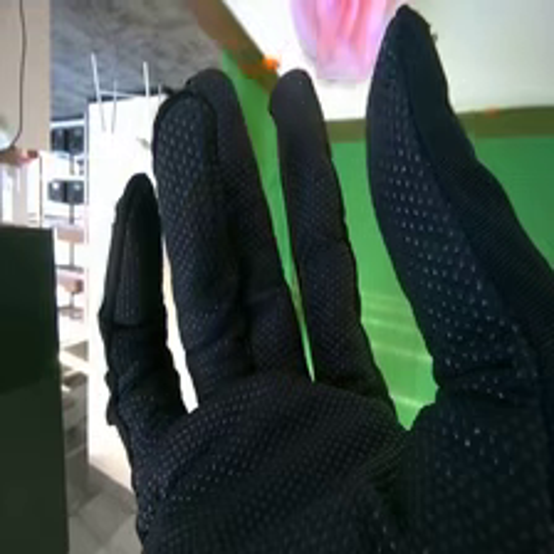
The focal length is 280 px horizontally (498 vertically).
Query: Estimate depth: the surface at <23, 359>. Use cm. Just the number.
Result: 48.6
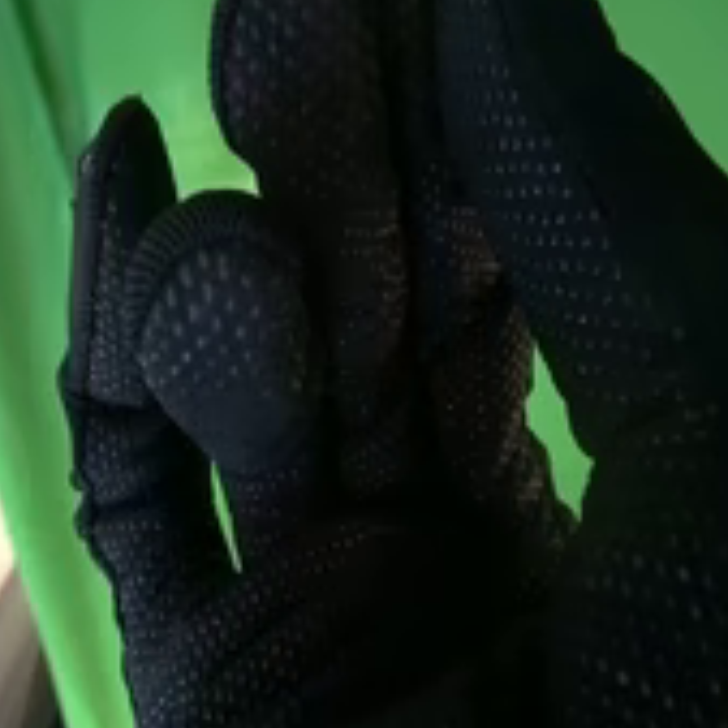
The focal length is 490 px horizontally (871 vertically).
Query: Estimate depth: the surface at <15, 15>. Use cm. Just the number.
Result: 72.6
